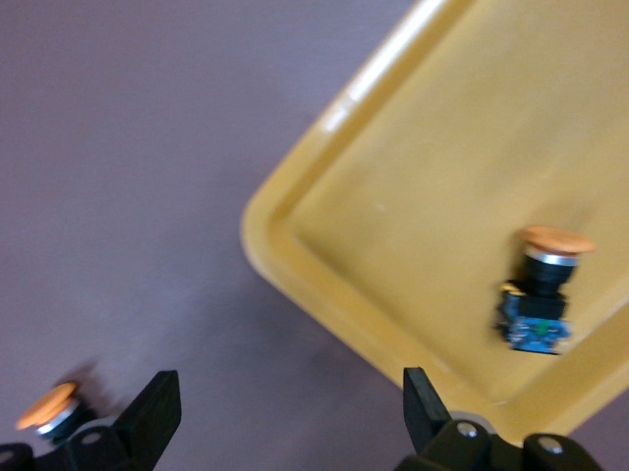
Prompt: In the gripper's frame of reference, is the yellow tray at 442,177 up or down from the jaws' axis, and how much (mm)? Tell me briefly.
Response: The gripper should go 89mm up.

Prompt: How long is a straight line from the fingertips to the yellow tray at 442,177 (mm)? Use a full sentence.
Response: From the fingertips, the distance to the yellow tray at 442,177 comes to 159mm.

